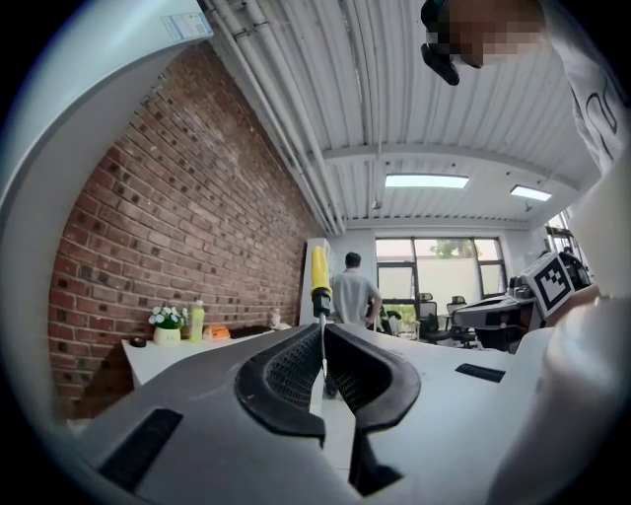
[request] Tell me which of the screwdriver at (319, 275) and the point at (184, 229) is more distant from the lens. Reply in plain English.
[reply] The point at (184, 229) is farther.
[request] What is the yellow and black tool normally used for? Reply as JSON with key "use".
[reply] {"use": "turning screws"}
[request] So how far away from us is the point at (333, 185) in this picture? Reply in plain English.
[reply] The camera is 8.0 feet from the point at (333, 185).
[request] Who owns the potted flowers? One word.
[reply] Unknown
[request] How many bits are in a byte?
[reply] Eight bits
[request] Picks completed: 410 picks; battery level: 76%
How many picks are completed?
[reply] 410 picks have been completed.
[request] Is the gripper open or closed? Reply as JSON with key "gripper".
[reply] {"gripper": "closed"}
